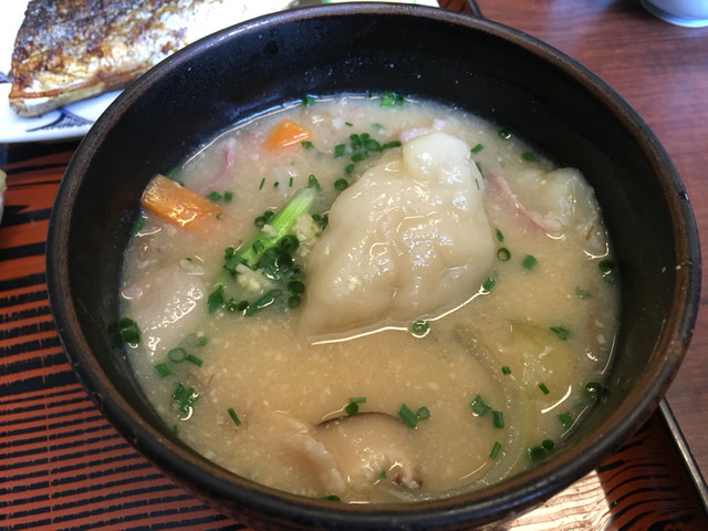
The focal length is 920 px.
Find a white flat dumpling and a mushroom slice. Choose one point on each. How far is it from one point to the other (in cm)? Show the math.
White flat dumpling: at (402, 242), depth ≈ 22.3 cm
Mushroom slice: at (371, 450), depth ≈ 20.6 cm
Offset across the image ≈ 4.8 cm
Depth offset = 22.3 − 20.6 = 1.7 cm
Distance = √(offset across the image² + depth offset²) = √(4.8² + 1.7²) = 5.1 cm
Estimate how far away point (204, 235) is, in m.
0.246
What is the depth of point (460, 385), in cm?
21.9
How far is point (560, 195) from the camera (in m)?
0.248
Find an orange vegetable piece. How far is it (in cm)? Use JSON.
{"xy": [176, 202], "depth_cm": 24.9}
